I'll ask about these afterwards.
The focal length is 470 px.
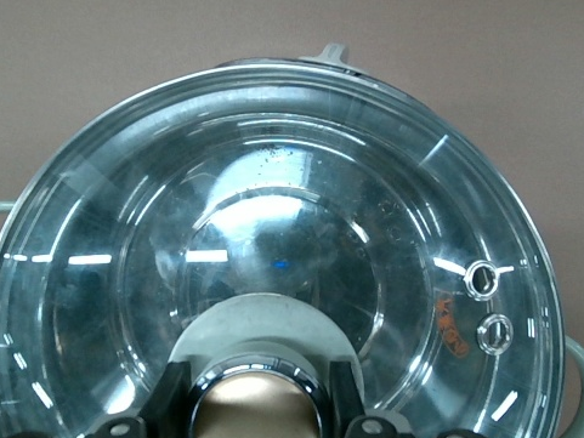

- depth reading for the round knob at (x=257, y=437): 13.3 centimeters
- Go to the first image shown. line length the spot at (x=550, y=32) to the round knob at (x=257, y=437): 32.2 centimeters
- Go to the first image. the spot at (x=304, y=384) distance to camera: 13.4 centimeters
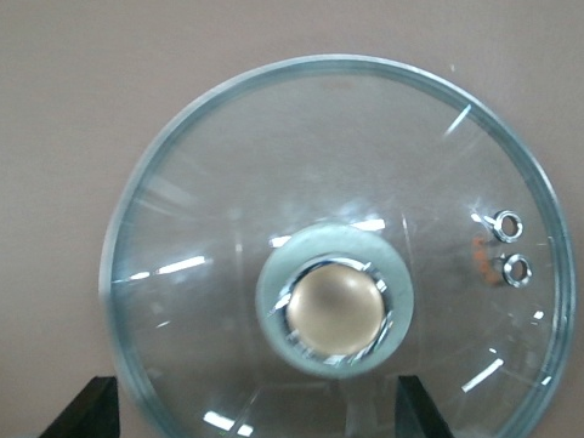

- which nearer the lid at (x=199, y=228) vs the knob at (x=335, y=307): the knob
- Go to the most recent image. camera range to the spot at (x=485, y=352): 24.1 centimeters
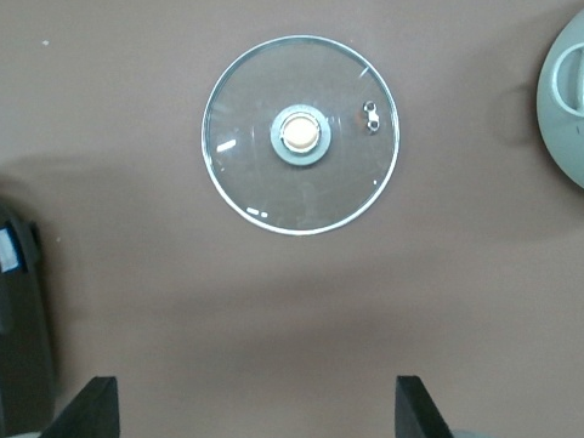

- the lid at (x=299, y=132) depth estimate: 54.3 centimeters
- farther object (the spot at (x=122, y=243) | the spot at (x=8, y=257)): the spot at (x=122, y=243)
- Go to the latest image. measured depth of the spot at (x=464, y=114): 56.6 centimeters
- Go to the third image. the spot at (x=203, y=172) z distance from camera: 58.0 centimeters
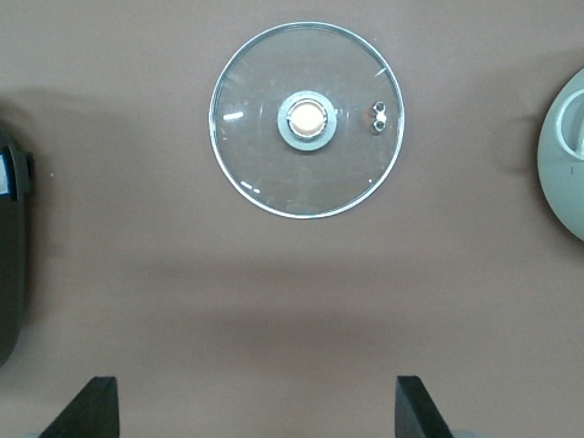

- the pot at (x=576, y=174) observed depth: 50.9 centimeters
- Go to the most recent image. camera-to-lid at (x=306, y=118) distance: 55.2 centimeters
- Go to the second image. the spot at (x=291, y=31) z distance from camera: 24.5 centimeters
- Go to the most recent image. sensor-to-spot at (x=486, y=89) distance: 56.9 centimeters
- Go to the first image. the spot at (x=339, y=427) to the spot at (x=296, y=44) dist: 25.8 centimeters
